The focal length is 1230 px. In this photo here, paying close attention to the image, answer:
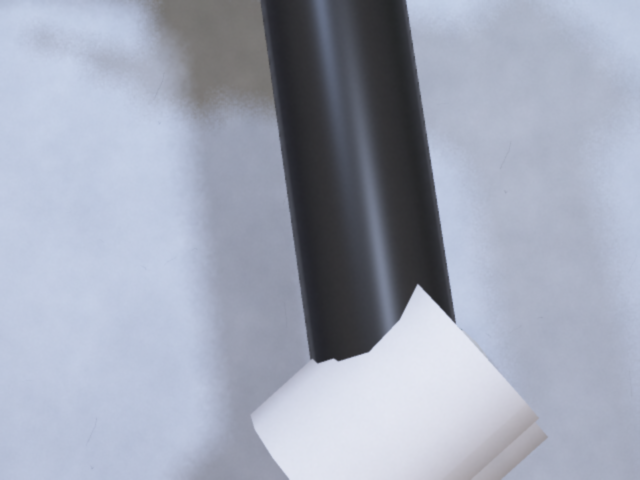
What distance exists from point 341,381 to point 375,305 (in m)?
0.033

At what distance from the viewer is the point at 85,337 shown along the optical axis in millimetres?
868

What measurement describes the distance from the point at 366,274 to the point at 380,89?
77 mm

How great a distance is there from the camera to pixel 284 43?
1.693ft

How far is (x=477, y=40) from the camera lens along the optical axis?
863mm

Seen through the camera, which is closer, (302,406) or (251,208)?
(302,406)

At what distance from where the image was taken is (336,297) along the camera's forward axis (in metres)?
0.497

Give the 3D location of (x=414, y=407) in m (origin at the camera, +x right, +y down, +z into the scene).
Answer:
(0.037, 0.065, 0.476)

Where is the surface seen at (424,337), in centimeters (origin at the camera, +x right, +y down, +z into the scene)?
(4.1, 3.8, 48.1)

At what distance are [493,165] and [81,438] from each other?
1.146 ft

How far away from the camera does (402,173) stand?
502mm

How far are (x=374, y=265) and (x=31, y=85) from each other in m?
0.449

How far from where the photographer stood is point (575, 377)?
2.849 feet

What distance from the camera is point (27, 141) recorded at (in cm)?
86.4

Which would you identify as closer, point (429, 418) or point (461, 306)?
point (429, 418)

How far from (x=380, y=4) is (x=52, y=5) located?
16.35 inches

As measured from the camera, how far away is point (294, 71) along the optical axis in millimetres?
511

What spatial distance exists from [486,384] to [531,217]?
0.405 m

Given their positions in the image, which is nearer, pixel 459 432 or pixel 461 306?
pixel 459 432

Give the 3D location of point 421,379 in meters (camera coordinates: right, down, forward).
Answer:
(0.039, 0.054, 0.476)

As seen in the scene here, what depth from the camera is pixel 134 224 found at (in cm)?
86.6
